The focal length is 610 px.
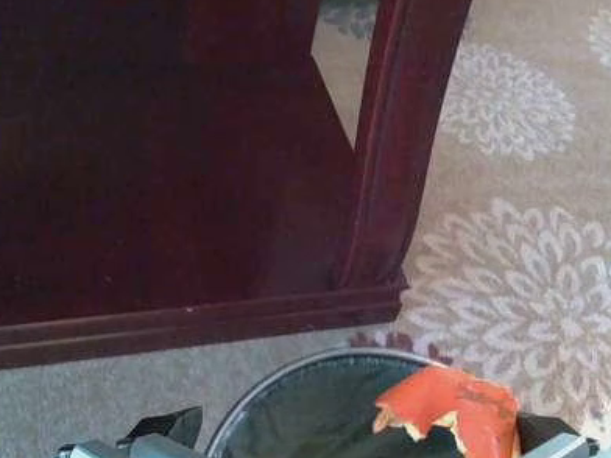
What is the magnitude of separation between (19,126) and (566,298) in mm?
762

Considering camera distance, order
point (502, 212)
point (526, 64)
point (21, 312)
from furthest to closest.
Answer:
1. point (526, 64)
2. point (502, 212)
3. point (21, 312)

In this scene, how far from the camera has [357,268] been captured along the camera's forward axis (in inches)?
27.03

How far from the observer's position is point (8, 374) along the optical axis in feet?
2.146

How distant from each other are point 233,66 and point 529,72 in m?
0.594

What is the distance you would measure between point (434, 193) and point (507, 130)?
228 millimetres

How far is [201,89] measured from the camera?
892mm

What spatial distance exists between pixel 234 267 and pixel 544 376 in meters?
0.410

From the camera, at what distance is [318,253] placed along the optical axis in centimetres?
74.0

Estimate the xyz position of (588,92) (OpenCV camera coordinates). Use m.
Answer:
(0.538, -0.258, 1.165)

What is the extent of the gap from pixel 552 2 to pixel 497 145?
56.8cm

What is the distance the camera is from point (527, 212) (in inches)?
36.67

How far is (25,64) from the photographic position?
33.73 inches

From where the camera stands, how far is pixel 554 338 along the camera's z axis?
0.788 metres

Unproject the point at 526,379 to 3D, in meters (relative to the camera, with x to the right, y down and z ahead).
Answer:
(0.276, 0.188, 0.742)

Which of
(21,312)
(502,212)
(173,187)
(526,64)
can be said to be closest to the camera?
(21,312)

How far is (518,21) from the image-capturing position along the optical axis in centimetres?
131.1

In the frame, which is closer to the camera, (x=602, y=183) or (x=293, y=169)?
(x=293, y=169)

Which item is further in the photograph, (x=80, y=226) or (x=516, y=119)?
(x=516, y=119)

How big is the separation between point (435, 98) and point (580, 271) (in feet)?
1.453

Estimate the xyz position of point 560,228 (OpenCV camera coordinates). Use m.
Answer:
(0.387, -0.001, 0.919)

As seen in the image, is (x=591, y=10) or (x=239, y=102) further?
(x=591, y=10)

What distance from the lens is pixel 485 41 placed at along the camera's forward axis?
4.045ft
